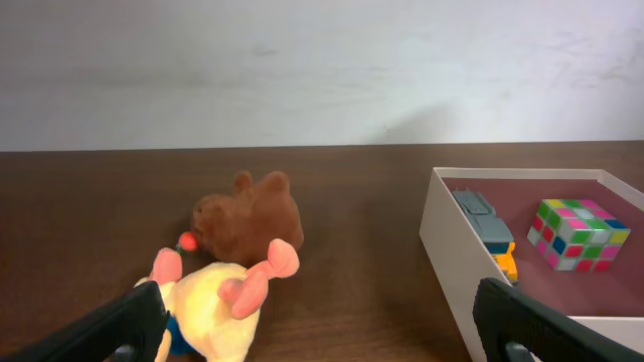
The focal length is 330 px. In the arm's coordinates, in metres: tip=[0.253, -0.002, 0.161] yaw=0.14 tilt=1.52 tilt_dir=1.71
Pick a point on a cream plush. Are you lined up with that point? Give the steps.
Cream plush: at (216, 303)
Going straight down, the gripper lands: below the picture
Offset right in the picture: about -0.074 m
Offset up in the picture: about 0.094 m
Picture right, in the arm's axes = (cos(yaw), sin(yaw)) = (cos(0.14), sin(0.14)) = (0.990, 0.140)
Picture up, in the arm's axes = (-sin(yaw), cos(yaw)) = (-0.140, 0.990)
Move = offset right * picture right + offset up * picture up = -0.074 * (0.990, 0.140) + 0.094 * (-0.140, 0.990) = (-0.086, 0.083) m
New position = tip + move = (0.253, -0.002) + (-0.086, 0.083) = (0.167, 0.081) m
Length of the move = sqrt((-0.086)^2 + 0.083^2) = 0.120 m
Lined up (within 0.02 m)? 0.120 >= 0.02, so no
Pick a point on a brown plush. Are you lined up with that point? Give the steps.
Brown plush: at (247, 215)
Going straight down, the gripper lands: below the picture
Offset right in the picture: about -0.074 m
Offset up in the picture: about 0.200 m
Picture right, in the arm's axes = (cos(yaw), sin(yaw)) = (cos(0.14), sin(0.14)) = (0.990, 0.140)
Picture up, in the arm's axes = (-sin(yaw), cos(yaw)) = (-0.140, 0.990)
Move = offset right * picture right + offset up * picture up = -0.074 * (0.990, 0.140) + 0.200 * (-0.140, 0.990) = (-0.101, 0.188) m
New position = tip + move = (0.253, -0.002) + (-0.101, 0.188) = (0.152, 0.186) m
Length of the move = sqrt((-0.101)^2 + 0.188^2) = 0.213 m
Lined up (within 0.02 m)? 0.213 >= 0.02, so no
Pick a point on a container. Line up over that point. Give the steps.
Container: at (453, 252)
Going straight down, the gripper lands: below the picture
Offset right in the picture: about 0.122 m
Offset up in the picture: about 0.164 m
Picture right, in the arm's axes = (cos(yaw), sin(yaw)) = (cos(0.14), sin(0.14)) = (0.990, 0.140)
Picture up, in the arm's axes = (-sin(yaw), cos(yaw)) = (-0.140, 0.990)
Move = offset right * picture right + offset up * picture up = 0.122 * (0.990, 0.140) + 0.164 * (-0.140, 0.990) = (0.098, 0.179) m
New position = tip + move = (0.253, -0.002) + (0.098, 0.179) = (0.351, 0.177) m
Length of the move = sqrt(0.098^2 + 0.179^2) = 0.204 m
Lined up to begin with (within 0.02 m)? 0.204 >= 0.02, so no
